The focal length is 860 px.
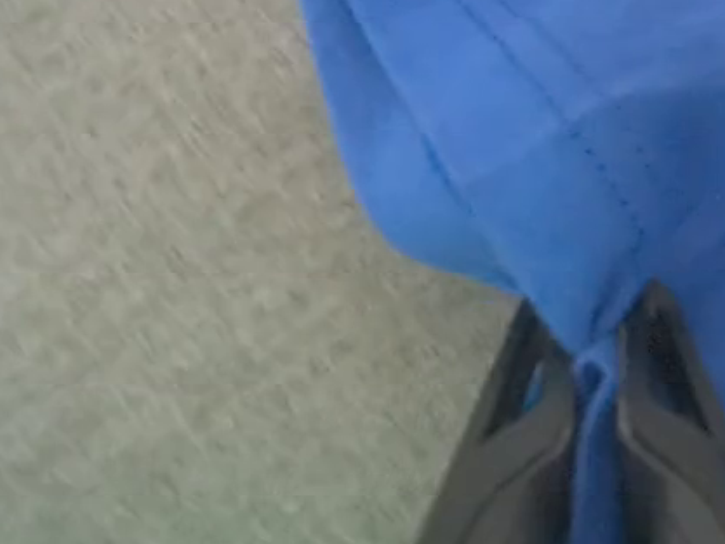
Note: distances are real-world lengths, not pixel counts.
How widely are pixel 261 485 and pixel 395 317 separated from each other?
0.029 meters

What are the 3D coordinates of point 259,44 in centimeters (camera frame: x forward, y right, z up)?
(14.5, -1.6, 3.7)

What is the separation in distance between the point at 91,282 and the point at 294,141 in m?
0.036

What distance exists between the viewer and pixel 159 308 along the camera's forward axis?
0.462ft

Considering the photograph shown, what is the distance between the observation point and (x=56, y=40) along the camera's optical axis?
15.6cm

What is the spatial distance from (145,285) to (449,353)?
47 mm

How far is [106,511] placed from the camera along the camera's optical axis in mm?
138

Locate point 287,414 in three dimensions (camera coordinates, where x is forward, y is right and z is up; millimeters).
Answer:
(133, -10, -20)

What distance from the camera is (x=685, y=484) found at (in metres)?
0.069

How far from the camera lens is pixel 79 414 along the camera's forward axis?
14.1cm

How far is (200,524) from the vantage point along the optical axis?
0.134 m

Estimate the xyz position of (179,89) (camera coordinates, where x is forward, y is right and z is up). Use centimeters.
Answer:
(14.7, -2.8, 2.9)

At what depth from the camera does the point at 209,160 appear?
143mm

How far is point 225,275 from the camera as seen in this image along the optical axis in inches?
5.47

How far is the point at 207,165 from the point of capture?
14.3 cm

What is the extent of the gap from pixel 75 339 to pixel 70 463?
1.7 centimetres
